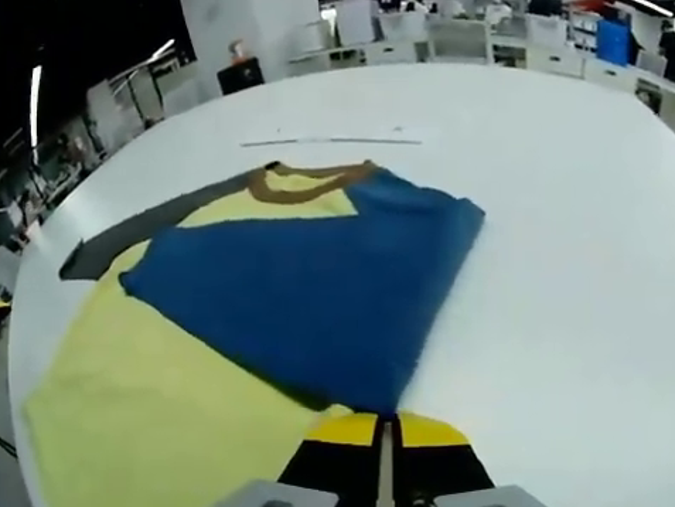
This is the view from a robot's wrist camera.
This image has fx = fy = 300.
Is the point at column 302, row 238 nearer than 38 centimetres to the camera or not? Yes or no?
Yes

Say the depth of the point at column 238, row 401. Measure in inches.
Approximately 5.4 inches

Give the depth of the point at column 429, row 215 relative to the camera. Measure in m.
Approximately 0.199 metres

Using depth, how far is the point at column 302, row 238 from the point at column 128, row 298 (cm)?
Approximately 18.2 centimetres

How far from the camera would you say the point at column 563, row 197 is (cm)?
Approximately 19.0 centimetres

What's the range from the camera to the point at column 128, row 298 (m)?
Approximately 0.231 metres

